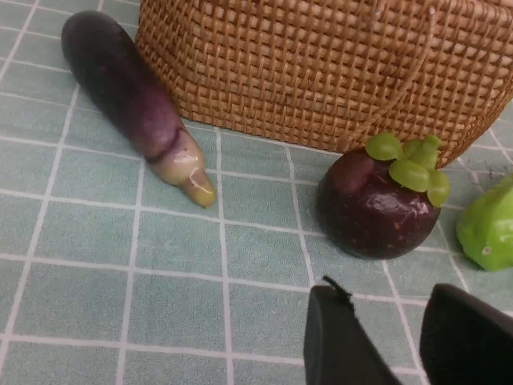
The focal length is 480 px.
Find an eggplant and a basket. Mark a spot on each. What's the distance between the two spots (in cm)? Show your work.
Eggplant: pixel (117, 79), depth ≈ 28.5 cm
Basket: pixel (314, 74), depth ≈ 29.2 cm
Gap across the image ≈ 11.8 cm
Depth gap = 29.2 − 28.5 = 0.7 cm
Total distance = √(gap across the image² + depth gap²) = √(11.8² + 0.7²) = 11.8 cm
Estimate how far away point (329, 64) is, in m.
0.287
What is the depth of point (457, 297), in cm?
10.6
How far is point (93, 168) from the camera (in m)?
0.285
